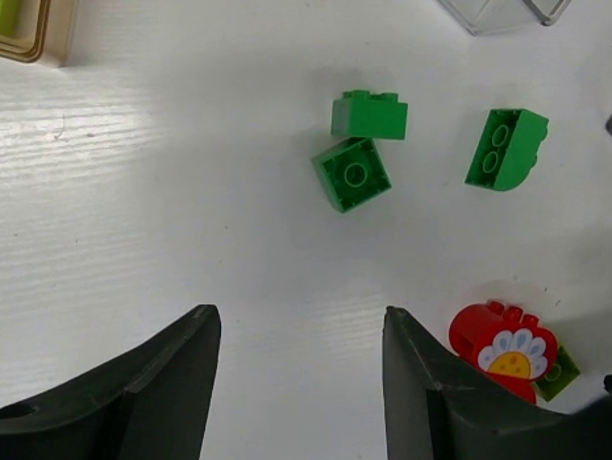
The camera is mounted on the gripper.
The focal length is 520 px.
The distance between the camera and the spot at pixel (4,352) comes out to 276 mm.
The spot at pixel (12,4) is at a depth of 235 mm.
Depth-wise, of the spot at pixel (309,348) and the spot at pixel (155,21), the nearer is the spot at pixel (155,21).
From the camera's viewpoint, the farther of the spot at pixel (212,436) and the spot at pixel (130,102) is the spot at pixel (212,436).
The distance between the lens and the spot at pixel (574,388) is 381 mm.
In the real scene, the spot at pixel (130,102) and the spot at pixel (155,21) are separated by 41 mm, point to point.
